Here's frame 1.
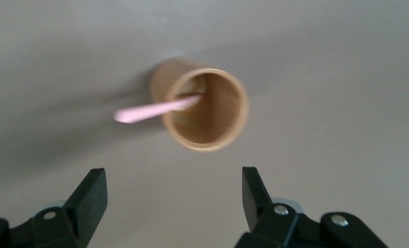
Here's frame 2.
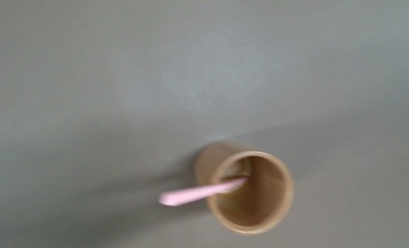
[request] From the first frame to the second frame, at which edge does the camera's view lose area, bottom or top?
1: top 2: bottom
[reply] 2
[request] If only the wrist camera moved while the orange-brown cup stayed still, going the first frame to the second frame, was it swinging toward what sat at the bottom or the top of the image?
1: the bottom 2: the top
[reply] 2
